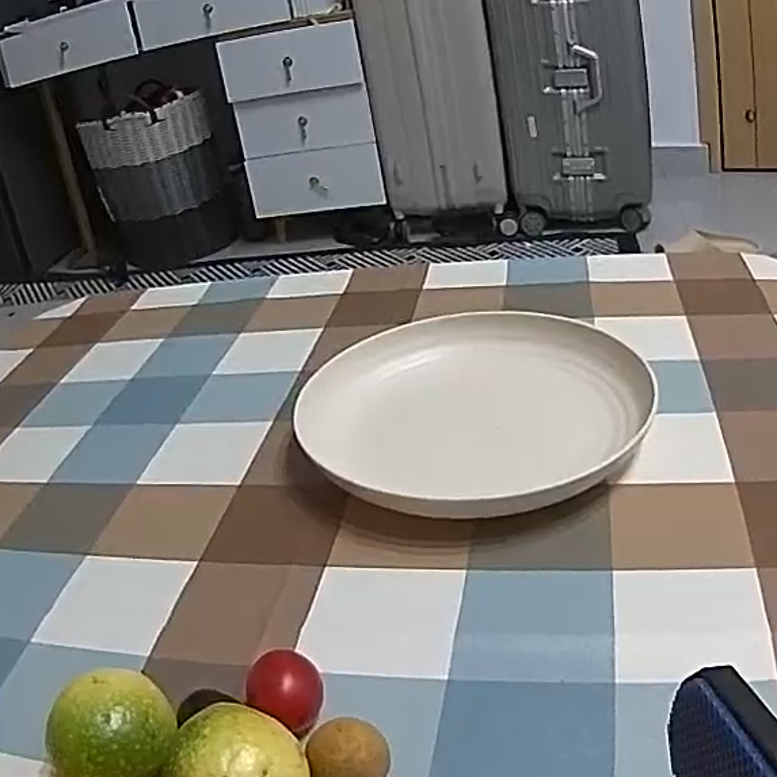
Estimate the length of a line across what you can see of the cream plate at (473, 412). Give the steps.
Physical size ≈ 19.4 cm
Edges: (293, 428), (654, 402)
Apparent size = √((654 - 293)² + (428 - 402)²) = 362 px
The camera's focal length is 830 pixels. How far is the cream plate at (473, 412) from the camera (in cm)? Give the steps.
Distance from the camera = focal length × physical size / apparent size = 830 × 19.4 / 362 = 44.5 cm
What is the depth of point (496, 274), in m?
0.635
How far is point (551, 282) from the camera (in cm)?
60.5
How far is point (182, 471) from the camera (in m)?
0.472
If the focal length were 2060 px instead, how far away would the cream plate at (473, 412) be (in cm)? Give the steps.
Distance from the camera = focal length × physical size / apparent size = 2060 × 19.4 / 362 = 110.4 cm
